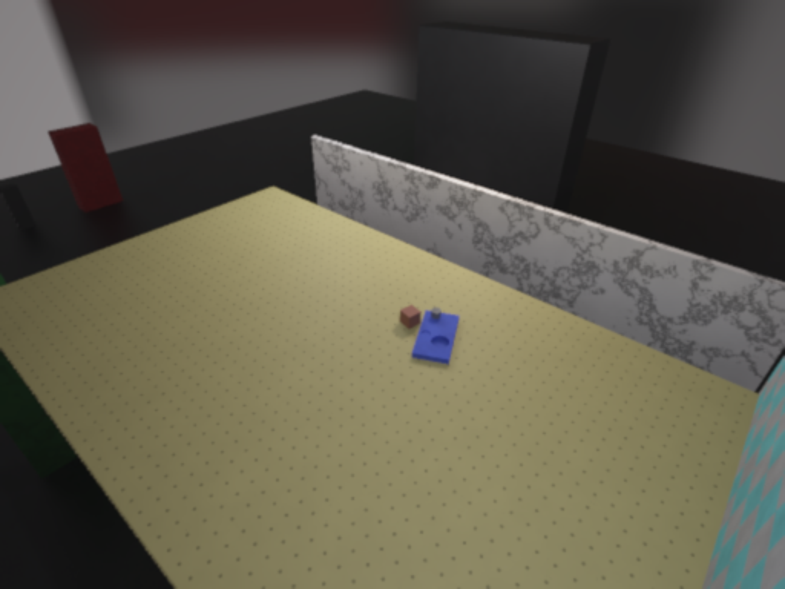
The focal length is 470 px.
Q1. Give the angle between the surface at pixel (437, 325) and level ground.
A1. Approx. 1°.

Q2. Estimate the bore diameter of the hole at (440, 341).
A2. Approx. 1.6 inches.

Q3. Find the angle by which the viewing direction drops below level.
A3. Approx. 36°.

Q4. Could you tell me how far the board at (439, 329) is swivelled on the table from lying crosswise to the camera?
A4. Approx. 76°.

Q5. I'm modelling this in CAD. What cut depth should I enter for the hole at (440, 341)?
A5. Approx. 0.4 inches.

